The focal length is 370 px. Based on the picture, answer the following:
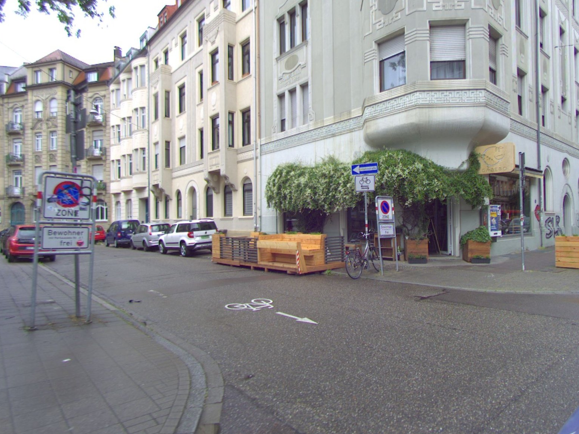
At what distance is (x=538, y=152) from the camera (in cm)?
1608

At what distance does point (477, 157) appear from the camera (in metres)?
11.7

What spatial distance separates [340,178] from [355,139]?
185cm

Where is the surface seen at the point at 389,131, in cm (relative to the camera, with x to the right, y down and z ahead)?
(328, -269, 1202)

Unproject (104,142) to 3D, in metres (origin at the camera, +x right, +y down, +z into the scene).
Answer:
(-20.17, -7.78, 41.23)

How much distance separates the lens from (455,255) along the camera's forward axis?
12.3 metres

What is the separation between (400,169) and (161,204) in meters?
23.0

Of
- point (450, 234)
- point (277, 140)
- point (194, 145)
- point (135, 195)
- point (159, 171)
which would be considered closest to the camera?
point (450, 234)

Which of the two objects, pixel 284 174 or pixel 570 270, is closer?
pixel 570 270

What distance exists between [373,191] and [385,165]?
93 cm

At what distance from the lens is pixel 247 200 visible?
20526mm

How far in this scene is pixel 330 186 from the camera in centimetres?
1360

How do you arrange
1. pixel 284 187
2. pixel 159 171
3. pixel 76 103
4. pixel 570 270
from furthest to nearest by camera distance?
pixel 159 171, pixel 284 187, pixel 570 270, pixel 76 103

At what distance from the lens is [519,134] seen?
14.5 meters

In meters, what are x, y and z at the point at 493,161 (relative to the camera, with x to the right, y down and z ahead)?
(6.37, -1.67, 11.36)

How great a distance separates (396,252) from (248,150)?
10.6 m

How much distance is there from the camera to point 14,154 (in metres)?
46.1

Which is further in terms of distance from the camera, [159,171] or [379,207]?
[159,171]

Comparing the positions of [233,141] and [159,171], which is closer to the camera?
[233,141]

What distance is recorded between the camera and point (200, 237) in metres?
17.5

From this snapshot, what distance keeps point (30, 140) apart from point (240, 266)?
4173 centimetres

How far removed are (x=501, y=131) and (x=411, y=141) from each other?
9.66 ft

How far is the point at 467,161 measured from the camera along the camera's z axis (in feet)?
38.2
